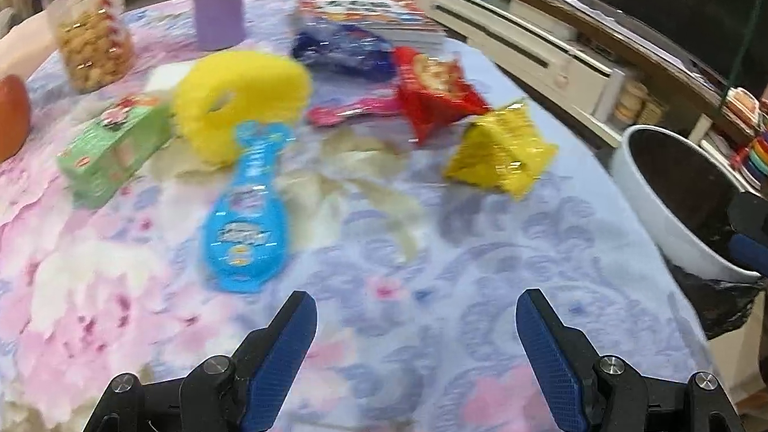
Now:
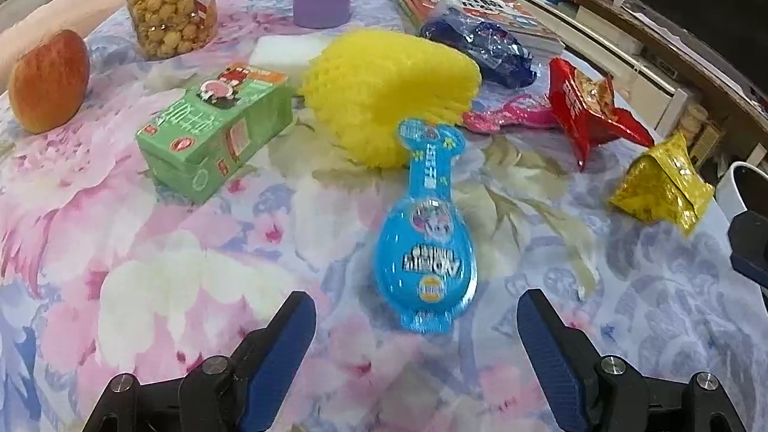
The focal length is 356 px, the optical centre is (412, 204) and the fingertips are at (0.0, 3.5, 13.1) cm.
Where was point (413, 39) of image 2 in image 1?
[251, 53]
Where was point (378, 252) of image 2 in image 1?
[209, 231]
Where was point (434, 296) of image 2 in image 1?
[241, 261]
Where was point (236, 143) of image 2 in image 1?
[124, 157]
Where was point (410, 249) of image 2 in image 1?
[224, 225]
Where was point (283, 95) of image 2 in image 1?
[161, 116]
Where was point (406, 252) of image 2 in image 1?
[220, 227]
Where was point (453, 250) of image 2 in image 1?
[264, 224]
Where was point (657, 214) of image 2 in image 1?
[494, 180]
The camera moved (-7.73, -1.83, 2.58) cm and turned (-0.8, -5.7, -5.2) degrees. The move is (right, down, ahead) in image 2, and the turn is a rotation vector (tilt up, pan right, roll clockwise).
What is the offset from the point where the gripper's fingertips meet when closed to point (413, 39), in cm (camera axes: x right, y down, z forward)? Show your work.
Match in image 1: (251, 53)
Lens distortion: too large to triangulate
Depth by eye ≈ 18.6 cm
Right of the camera ≈ 0.0 cm
Down from the camera ≈ -9.3 cm
Offset = (right, down, depth) − fingertips = (0.0, -9.3, 18.6) − (0.0, 3.5, 13.1) = (0.0, -12.8, 5.5) cm
Between the fingers? no
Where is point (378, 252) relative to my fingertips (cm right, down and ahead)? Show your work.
Match in image 1: (209, 231)
Lens distortion: too large to triangulate
Depth by eye ≈ 14.6 cm
Right of the camera = (x − centre x) × depth / focal length = (378 − 412) × 14.6 / 356 = -1.4 cm
Down from the camera = (y − centre y) × depth / focal length = (252 − 204) × 14.6 / 356 = 2.0 cm
Offset = (right, down, depth) − fingertips = (-1.4, 2.0, 14.6) − (0.0, 3.5, 13.1) = (-1.4, -1.5, 1.5) cm
Between the fingers? no
